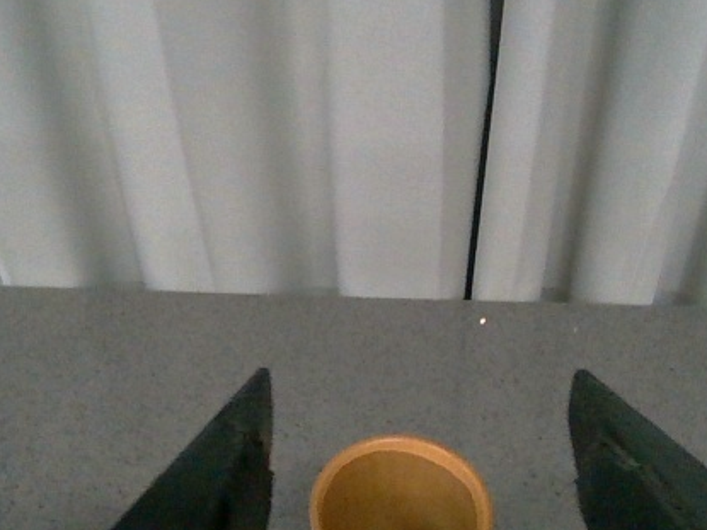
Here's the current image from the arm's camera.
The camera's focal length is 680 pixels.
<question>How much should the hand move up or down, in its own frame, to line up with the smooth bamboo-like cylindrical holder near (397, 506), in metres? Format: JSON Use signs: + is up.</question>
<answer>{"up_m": -0.220}</answer>
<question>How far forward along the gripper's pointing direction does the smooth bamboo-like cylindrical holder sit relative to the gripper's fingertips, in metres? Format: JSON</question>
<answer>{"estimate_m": 0.151}</answer>
